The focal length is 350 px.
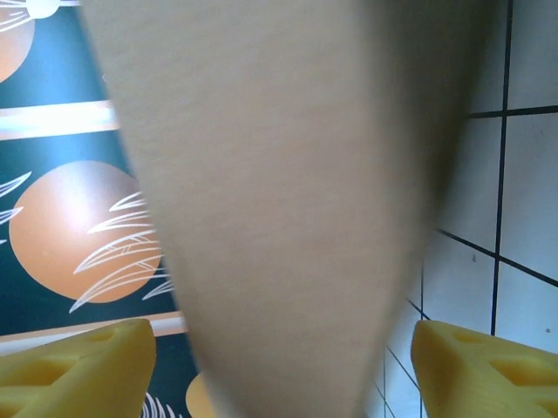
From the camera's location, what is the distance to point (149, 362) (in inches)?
3.64

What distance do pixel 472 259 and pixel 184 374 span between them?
0.540 m

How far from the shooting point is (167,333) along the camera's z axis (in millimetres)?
595

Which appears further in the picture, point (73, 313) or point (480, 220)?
point (73, 313)

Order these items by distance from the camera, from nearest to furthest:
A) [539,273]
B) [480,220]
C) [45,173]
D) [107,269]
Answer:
[539,273], [480,220], [45,173], [107,269]

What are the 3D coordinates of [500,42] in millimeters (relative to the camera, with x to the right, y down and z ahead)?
(143, -108, 218)

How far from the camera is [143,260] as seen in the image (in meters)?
0.562

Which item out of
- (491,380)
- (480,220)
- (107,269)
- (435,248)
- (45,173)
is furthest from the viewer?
(107,269)

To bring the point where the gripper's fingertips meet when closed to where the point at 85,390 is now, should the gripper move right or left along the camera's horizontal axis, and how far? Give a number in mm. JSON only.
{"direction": "left", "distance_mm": 37}

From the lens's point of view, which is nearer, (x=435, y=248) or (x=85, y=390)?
(x=85, y=390)

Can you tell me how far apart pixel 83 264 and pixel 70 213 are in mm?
84

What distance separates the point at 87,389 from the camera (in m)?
0.064

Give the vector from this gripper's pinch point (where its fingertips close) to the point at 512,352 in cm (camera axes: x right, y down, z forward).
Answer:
(4.8, -0.4, -2.2)

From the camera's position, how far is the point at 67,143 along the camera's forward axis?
0.507 meters

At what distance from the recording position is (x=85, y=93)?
49.6cm

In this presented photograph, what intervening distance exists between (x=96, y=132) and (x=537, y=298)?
55.1cm

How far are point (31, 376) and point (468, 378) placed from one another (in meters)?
0.088

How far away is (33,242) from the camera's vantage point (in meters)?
0.531

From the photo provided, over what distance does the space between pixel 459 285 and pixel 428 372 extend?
24.0 centimetres

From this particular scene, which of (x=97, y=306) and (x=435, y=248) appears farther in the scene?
(x=97, y=306)

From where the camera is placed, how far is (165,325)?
59.0cm

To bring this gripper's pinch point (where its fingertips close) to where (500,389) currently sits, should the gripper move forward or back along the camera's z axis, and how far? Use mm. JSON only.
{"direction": "back", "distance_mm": 34}

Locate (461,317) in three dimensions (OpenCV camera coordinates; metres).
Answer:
(0.159, 0.092, 0.295)

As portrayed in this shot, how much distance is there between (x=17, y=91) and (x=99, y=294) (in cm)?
32.6

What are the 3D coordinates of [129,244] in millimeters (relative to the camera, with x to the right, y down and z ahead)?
(-238, 54, 553)

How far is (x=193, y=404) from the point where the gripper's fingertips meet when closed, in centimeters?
65.1

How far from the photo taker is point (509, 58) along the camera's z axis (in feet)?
0.698
